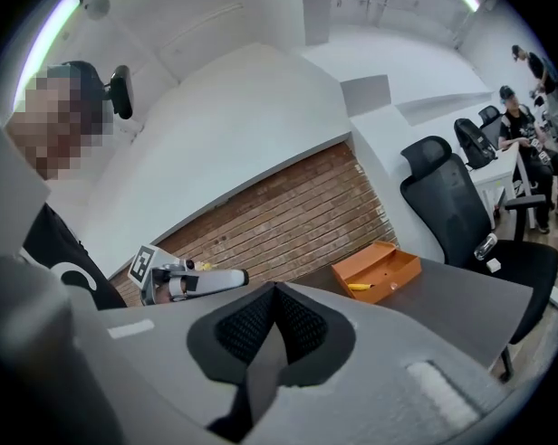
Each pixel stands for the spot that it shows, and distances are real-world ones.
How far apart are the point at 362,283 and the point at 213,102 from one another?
1.484m

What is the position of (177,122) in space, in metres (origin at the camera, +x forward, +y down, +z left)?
(0.850, -0.867, 0.878)

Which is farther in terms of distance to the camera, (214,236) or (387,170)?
(214,236)

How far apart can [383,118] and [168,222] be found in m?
1.585

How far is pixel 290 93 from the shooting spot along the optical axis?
2.343ft

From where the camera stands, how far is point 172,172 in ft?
2.739

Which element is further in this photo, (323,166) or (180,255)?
(180,255)

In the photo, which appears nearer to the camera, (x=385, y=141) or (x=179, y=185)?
(x=385, y=141)

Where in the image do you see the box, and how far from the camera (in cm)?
(377, 271), 43.5 cm

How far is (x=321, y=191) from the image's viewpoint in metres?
0.816

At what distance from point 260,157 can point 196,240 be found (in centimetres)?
76.1

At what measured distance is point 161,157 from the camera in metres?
0.863

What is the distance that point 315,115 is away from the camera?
69.2cm

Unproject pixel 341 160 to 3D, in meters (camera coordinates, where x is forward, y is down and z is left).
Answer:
(0.798, -0.401, -0.405)

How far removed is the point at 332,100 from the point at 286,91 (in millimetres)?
335

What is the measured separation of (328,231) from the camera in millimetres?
806

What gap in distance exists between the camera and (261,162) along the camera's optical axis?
73.8 cm

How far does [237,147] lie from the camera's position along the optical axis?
758 millimetres
